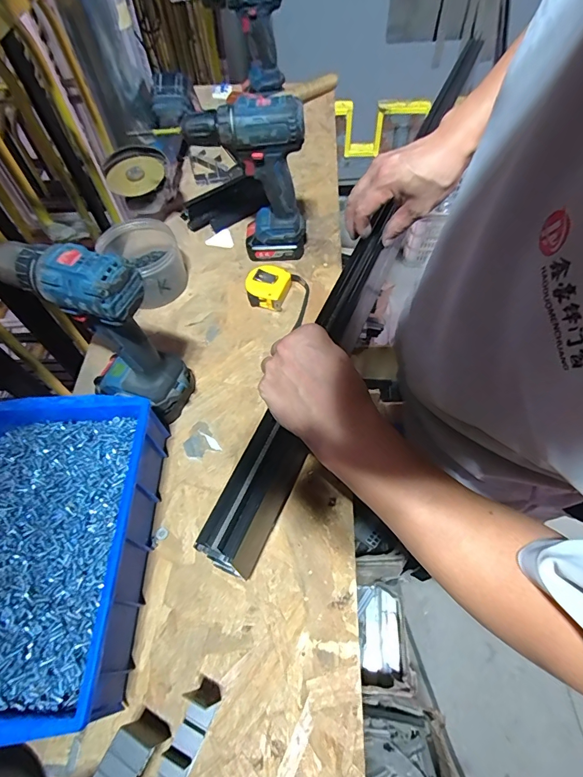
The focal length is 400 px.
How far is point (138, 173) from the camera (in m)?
0.644
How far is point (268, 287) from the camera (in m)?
0.597
